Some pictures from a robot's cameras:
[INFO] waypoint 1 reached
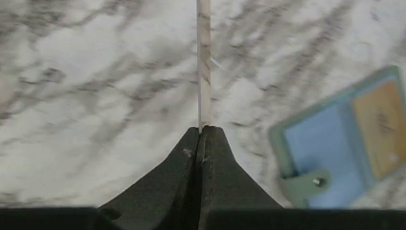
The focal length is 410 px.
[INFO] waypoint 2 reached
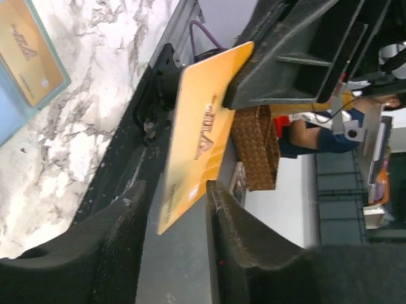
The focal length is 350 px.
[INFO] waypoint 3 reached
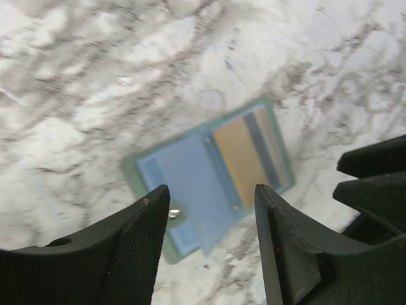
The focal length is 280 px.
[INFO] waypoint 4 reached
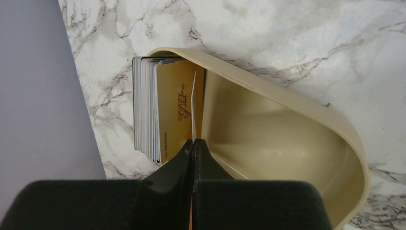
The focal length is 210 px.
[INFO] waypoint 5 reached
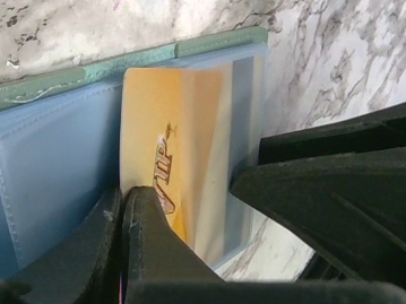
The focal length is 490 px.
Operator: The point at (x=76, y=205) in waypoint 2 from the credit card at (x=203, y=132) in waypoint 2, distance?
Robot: About 10.0 inches.
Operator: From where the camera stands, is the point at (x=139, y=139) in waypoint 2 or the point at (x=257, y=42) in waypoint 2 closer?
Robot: the point at (x=257, y=42) in waypoint 2
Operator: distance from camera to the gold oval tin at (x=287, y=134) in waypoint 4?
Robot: I'd say 6.5 inches.
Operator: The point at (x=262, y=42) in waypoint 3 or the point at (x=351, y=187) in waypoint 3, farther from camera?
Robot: It would be the point at (x=262, y=42) in waypoint 3.
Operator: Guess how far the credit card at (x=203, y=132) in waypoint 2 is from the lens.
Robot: Roughly 6.2 inches.
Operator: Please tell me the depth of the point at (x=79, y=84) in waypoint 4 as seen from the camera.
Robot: Roughly 14.8 inches from the viewpoint.
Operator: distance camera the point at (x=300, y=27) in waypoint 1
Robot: 14.3 inches or so.
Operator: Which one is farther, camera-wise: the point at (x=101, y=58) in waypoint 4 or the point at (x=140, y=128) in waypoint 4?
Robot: The point at (x=101, y=58) in waypoint 4 is further.
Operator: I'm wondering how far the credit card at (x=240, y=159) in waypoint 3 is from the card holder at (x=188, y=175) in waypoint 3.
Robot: 2.2 inches
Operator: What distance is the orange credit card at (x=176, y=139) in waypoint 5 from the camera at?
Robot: Its depth is about 6.6 inches.
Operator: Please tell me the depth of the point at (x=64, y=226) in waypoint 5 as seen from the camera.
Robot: I'd estimate 5.4 inches.
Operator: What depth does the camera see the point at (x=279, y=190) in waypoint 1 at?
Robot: The camera is 14.5 inches from the point at (x=279, y=190) in waypoint 1.
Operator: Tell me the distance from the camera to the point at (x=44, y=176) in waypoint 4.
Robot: Maybe 13.5 inches.
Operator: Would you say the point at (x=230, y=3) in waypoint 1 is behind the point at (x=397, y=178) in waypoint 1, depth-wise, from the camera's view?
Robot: No
